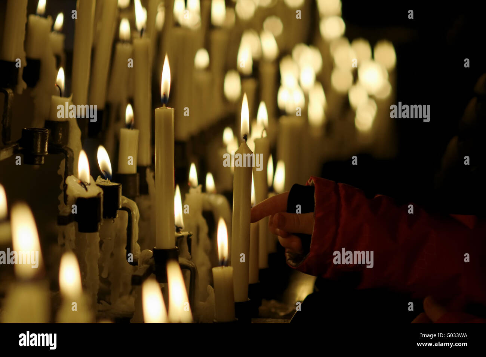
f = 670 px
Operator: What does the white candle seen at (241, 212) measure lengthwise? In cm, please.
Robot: 21.2
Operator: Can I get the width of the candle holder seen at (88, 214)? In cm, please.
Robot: 2.4
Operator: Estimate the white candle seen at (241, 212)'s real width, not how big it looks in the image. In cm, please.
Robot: 1.6
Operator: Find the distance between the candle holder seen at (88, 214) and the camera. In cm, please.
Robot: 64.5
